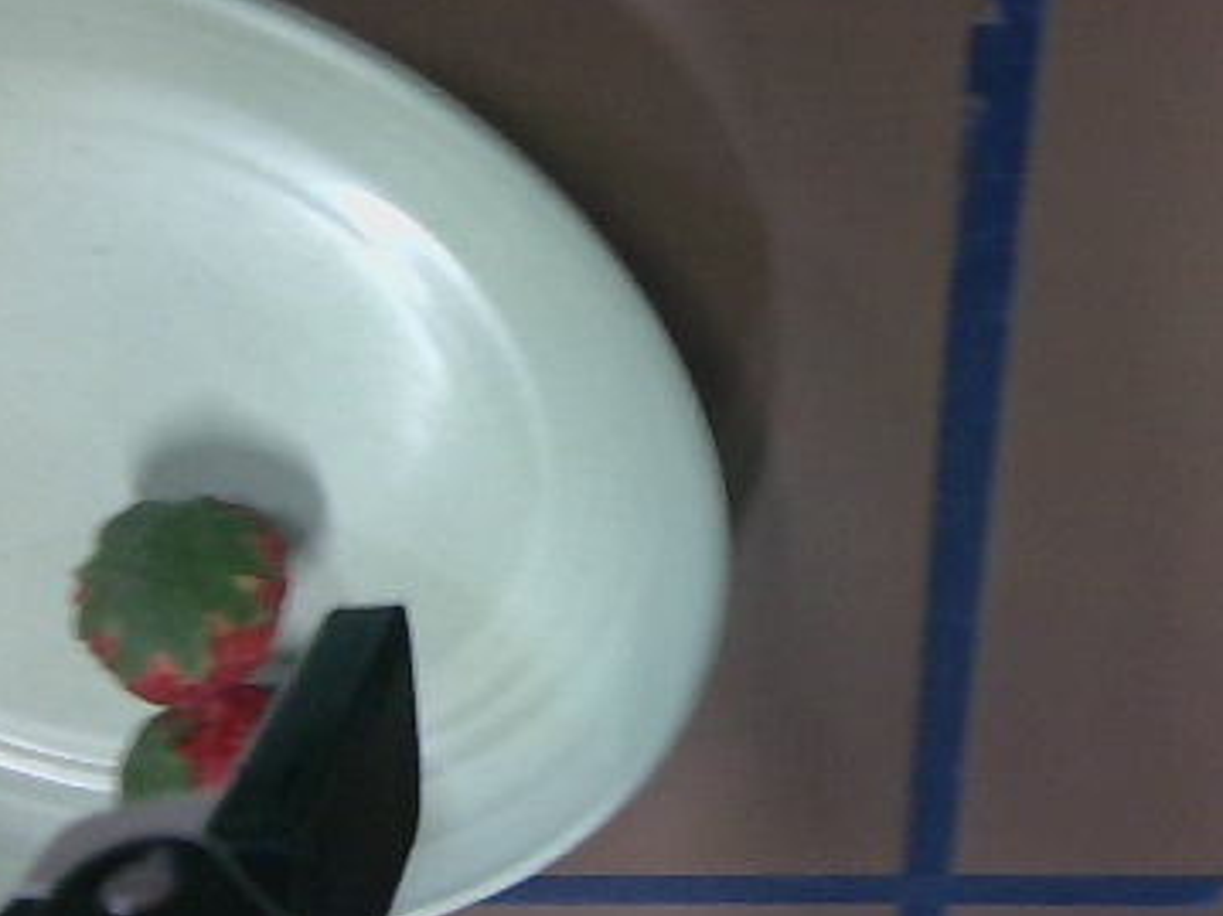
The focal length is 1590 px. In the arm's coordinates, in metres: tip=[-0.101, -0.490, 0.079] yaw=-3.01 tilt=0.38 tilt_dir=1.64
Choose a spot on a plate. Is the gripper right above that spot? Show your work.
Plate: at (45, 229)
Going straight down, the gripper lands at: (875, 199)
Error right in the picture ~ -0.118 m
Error up in the picture ~ -0.001 m
Picture right, in the arm's axes = (cos(yaw), sin(yaw)) = (cos(-3.01), sin(-3.01)) = (-0.991, -0.131)
Picture up, in the arm's axes = (-sin(yaw), cos(yaw)) = (0.131, -0.991)
Move = error right * picture right + error up * picture up = -0.118 * (-0.991, -0.131) + (-0.001) * (0.131, -0.991) = (0.117, 0.016) m
New position = tip + move = (-0.101, -0.490) + (0.117, 0.016) = (0.016, -0.474) m
Length of the move = sqrt(0.117**2 + 0.016**2) = 0.118 m
Lined up (within 0.02 m)? 0.118 >= 0.02, so no
